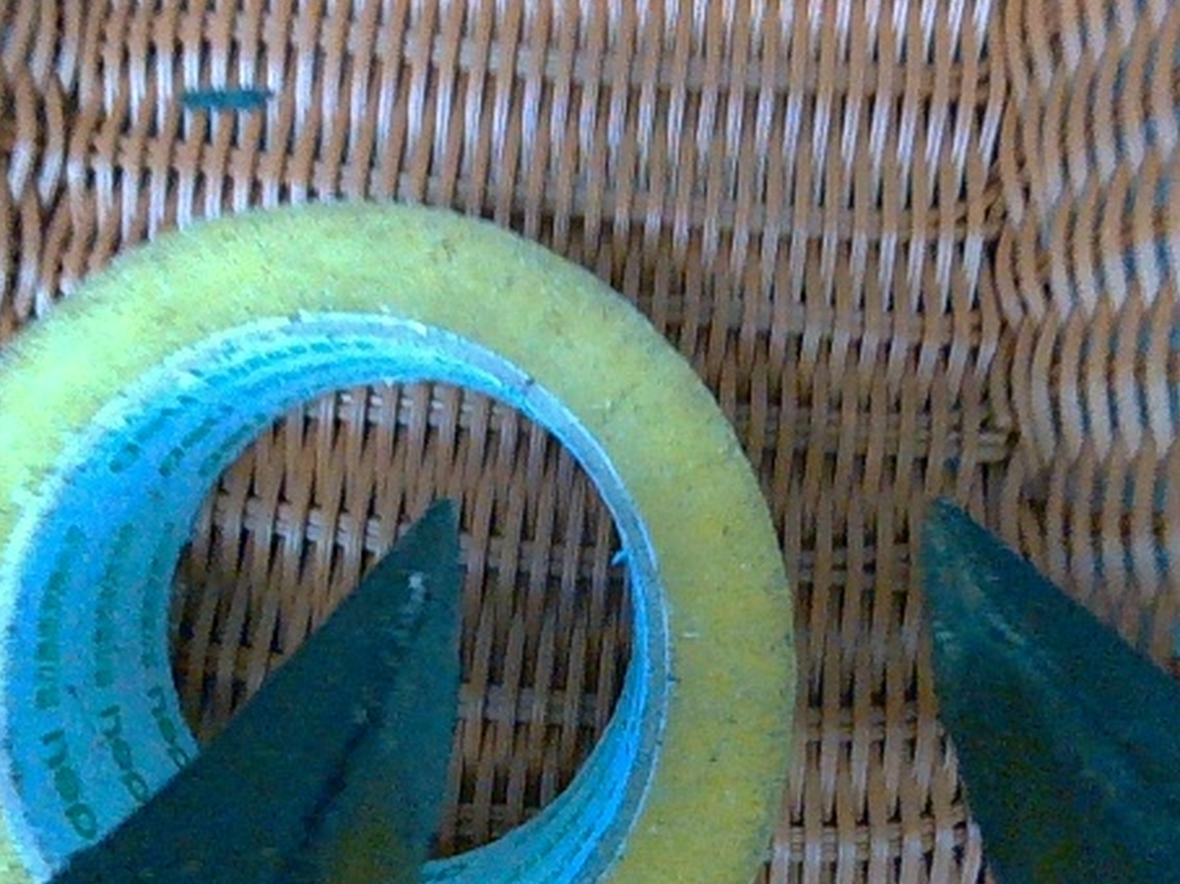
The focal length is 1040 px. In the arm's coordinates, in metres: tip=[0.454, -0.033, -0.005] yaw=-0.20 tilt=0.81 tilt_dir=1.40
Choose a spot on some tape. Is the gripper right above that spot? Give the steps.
Tape: at (16, 716)
Where the gripper would land: (659, 535)
Error right in the picture ≈ -0.073 m
Error up in the picture ≈ -0.021 m
Picture right, in the arm's axes = (cos(yaw), sin(yaw)) = (cos(-0.20), sin(-0.20)) = (0.980, -0.199)
Picture up, in the arm's axes = (-sin(yaw), cos(yaw)) = (0.199, 0.980)
Move = error right × picture right + error up × picture up = -0.073 × (0.980, -0.199) + (-0.021) × (0.199, 0.980) = (-0.076, -0.006) m
New position = tip + move = (0.454, -0.033) + (-0.076, -0.006) = (0.378, -0.039) m
Distance to move = √((-0.076)² + (-0.006)²) = 0.076 m
Lined up (within 0.02 m)? 0.076 ≥ 0.02, so no
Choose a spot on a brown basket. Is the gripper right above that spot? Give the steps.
Brown basket: at (934, 19)
Where the gripper would land: (659, 535)
Error right in the picture ≈ 0.052 m
Error up in the picture ≈ 0.094 m
Picture right, in the arm's axes = (cos(yaw), sin(yaw)) = (cos(-0.20), sin(-0.20)) = (0.980, -0.199)
Picture up, in the arm's axes = (-sin(yaw), cos(yaw)) = (0.199, 0.980)
Move = error right × picture right + error up × picture up = 0.052 × (0.980, -0.199) + 0.094 × (0.199, 0.980) = (0.070, 0.082) m
New position = tip + move = (0.454, -0.033) + (0.070, 0.082) = (0.524, 0.049) m
Distance to move = √(0.070² + 0.082²) = 0.108 m
Lined up (within 0.02 m)? 0.108 ≥ 0.02, so no
